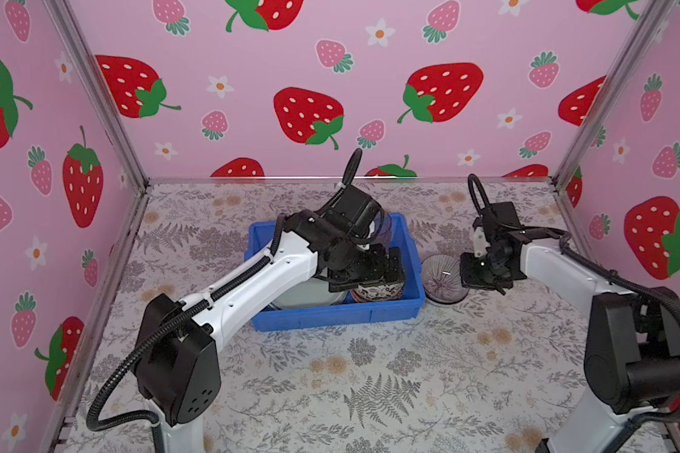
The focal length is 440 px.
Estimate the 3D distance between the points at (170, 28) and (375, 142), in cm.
56.2
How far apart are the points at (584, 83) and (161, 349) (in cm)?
108.0
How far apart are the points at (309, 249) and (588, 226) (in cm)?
92.2
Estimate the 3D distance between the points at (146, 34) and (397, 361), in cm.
87.5
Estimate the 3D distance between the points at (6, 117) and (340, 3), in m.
0.656
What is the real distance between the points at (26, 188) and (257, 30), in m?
0.554
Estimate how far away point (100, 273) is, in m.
1.078
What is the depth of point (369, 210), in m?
0.680
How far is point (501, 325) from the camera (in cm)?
96.7
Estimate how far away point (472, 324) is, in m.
0.969
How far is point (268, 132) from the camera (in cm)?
115.9
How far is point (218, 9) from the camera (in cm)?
91.7
